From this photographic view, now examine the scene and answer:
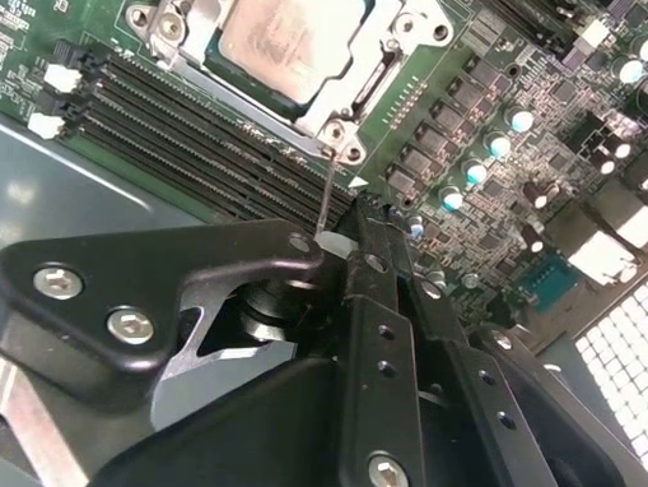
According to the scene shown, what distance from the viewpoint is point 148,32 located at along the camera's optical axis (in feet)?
0.608

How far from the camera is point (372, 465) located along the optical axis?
62 mm

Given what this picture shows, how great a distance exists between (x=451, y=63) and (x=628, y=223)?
0.300 ft

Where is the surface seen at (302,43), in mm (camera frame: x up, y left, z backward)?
(70, 8, -180)

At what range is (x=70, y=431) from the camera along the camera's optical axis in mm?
64

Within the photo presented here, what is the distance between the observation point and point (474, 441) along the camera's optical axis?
76 mm

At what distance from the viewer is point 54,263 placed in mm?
74

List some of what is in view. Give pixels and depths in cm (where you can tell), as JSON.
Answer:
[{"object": "thin wire locking lever", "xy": [327, 190]}, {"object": "cpu cover", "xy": [409, 32], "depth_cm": 17.9}]

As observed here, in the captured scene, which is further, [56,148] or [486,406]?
[56,148]

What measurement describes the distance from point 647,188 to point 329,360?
172 millimetres

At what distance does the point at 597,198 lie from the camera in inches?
8.30

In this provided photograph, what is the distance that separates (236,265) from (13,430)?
0.042 m

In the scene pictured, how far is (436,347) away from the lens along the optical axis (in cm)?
9.9

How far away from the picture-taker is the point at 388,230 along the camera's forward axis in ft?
0.480

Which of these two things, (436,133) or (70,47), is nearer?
(70,47)

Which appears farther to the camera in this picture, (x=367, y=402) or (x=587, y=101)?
(x=587, y=101)

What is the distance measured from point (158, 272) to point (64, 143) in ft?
0.511

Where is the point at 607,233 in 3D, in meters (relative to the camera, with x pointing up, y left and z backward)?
(0.004, -0.112, -0.196)
